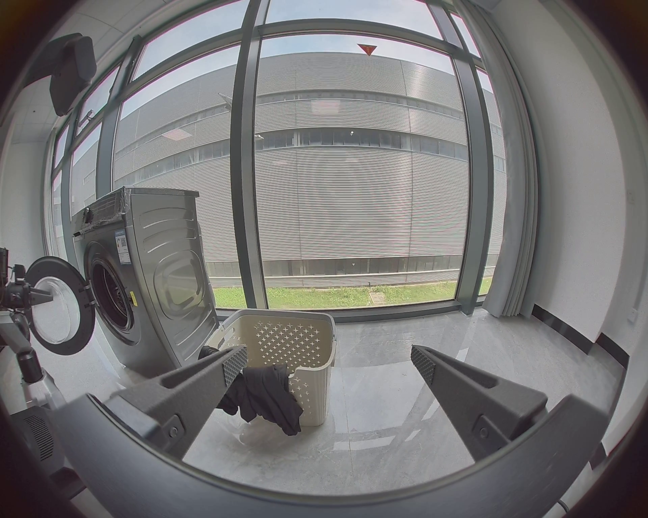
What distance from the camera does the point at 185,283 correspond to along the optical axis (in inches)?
24.47

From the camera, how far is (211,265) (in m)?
1.04

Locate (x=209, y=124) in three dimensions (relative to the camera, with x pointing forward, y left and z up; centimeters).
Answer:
(81.2, 72.3, 84.2)

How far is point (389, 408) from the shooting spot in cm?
52.0

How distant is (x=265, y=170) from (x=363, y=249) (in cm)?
73.2

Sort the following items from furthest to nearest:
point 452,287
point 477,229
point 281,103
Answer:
point 452,287, point 477,229, point 281,103

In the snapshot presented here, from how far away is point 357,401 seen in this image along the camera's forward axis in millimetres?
571

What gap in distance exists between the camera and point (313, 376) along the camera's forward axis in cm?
37.6

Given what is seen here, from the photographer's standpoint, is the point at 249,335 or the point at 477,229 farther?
the point at 477,229

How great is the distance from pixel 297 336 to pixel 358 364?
36.5 cm

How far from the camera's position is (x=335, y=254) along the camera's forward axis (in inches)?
41.17

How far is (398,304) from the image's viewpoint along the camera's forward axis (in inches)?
45.88

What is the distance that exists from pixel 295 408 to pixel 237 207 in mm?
888

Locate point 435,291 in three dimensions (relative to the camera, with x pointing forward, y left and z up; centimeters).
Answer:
(115.0, -82.0, -24.8)

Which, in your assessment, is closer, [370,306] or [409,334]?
[409,334]

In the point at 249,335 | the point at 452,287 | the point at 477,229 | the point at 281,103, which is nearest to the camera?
the point at 249,335

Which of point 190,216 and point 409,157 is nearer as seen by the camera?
point 190,216

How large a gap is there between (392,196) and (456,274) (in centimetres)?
77.6

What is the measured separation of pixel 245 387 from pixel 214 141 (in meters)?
1.25

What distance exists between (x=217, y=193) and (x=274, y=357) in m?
0.96

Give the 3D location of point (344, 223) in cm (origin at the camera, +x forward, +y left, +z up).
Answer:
(99.6, -11.2, 20.1)

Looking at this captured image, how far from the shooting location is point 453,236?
1.04m

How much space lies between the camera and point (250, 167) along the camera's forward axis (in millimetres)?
867
